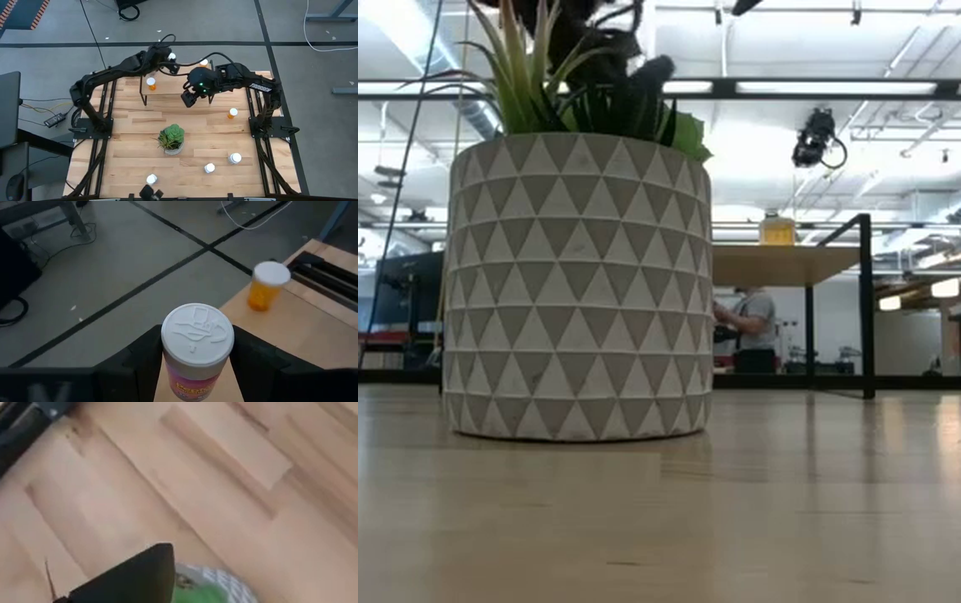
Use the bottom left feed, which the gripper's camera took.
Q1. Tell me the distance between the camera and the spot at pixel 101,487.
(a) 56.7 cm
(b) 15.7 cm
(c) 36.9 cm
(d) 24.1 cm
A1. (a)

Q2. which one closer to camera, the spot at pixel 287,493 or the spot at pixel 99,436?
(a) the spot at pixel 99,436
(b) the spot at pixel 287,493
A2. (b)

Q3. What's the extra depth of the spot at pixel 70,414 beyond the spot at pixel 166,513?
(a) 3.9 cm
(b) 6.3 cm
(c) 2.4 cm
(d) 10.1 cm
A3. (d)

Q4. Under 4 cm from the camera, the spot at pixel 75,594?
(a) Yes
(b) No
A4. (b)

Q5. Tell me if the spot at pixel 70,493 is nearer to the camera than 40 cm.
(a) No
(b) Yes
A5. (a)

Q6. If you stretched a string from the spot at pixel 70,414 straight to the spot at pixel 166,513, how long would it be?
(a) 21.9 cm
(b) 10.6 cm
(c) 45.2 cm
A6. (a)

